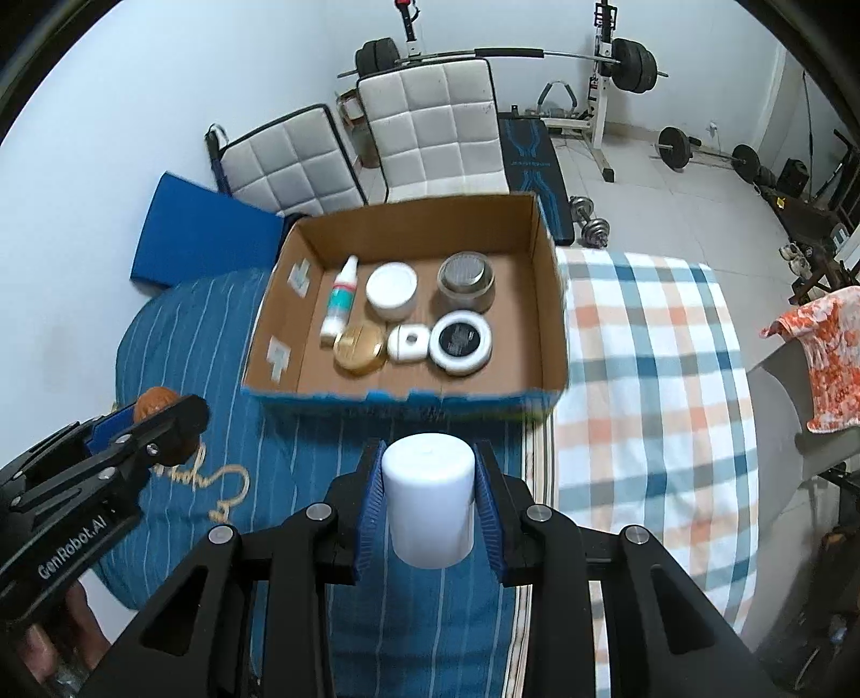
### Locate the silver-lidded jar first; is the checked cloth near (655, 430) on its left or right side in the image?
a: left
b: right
b: right

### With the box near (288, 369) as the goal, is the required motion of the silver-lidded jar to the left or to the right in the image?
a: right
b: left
b: left

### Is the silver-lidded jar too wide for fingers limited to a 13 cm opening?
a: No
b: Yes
a: No

